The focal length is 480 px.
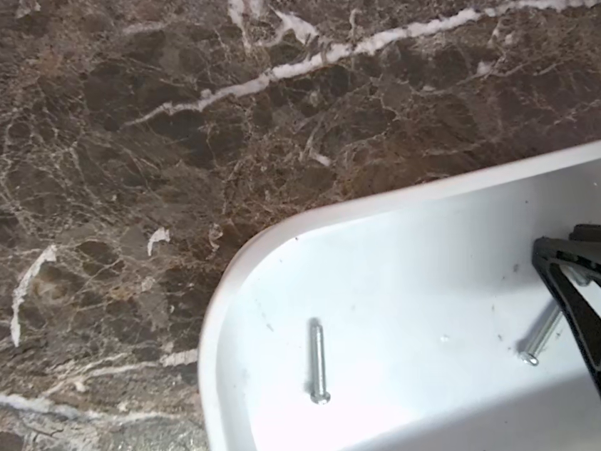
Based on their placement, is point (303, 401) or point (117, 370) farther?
point (303, 401)

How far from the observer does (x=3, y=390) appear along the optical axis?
193 millimetres

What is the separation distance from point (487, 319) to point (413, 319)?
1.63 inches

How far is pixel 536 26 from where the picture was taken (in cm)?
24.9

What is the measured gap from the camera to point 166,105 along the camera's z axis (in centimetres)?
20.2

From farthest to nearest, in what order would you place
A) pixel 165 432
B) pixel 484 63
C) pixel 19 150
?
pixel 484 63 > pixel 165 432 > pixel 19 150

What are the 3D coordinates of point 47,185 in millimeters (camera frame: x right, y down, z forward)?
(-104, -16, 192)

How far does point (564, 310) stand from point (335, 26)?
0.543 ft

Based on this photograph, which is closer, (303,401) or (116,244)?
(116,244)

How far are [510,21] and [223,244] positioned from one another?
17.5cm

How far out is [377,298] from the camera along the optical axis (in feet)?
0.77

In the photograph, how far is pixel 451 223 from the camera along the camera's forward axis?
0.24 metres

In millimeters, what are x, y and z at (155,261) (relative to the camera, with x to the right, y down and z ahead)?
(-64, 15, 206)

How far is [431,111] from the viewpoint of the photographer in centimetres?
23.7

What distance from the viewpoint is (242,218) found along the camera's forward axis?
21.5 centimetres

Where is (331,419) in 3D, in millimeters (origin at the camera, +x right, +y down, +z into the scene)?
(14, 87, 233)

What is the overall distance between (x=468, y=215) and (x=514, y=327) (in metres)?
0.06

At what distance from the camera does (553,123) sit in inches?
10.09

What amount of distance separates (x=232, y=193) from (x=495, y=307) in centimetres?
14.6

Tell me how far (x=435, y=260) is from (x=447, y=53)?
0.308 feet

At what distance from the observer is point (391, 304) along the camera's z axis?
23.7 centimetres

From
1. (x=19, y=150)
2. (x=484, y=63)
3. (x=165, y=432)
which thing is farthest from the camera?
(x=484, y=63)

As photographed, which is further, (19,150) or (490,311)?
(490,311)
